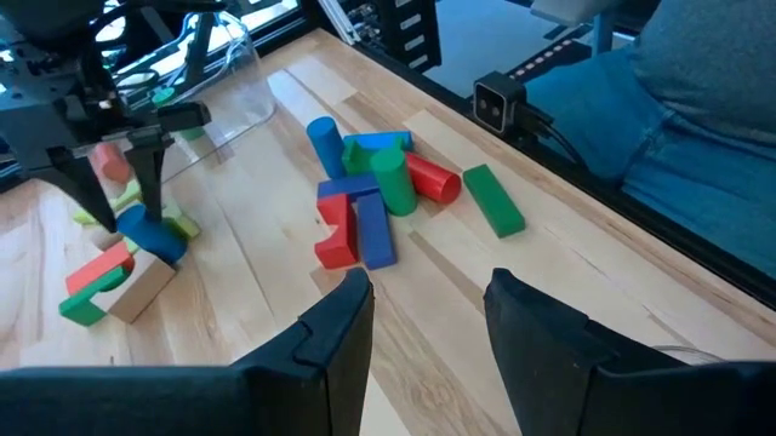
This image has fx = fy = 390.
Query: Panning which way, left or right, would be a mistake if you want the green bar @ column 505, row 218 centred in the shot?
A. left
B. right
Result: A. left
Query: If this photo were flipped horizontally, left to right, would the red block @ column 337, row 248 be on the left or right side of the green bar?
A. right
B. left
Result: A. right
